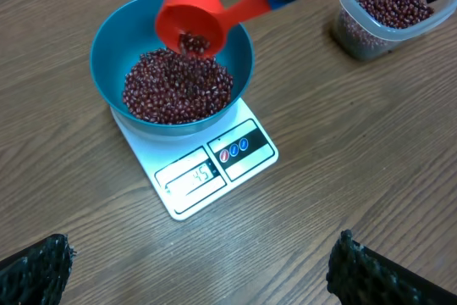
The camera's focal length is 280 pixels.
The bright blue bowl at [102, 58] lies ahead of the gripper tips, along the gripper axis, by 23.4 cm.
The red scoop at [190, 30] lies ahead of the gripper tips, along the gripper axis, by 20.8 cm.
The scale at [212, 165] lies ahead of the gripper tips, along the gripper axis, by 21.8 cm.
To bring the tool in line with the red scoop at [190, 30], nudge it left.
In the photo, the bright blue bowl at [102, 58] is found to the left of the gripper.
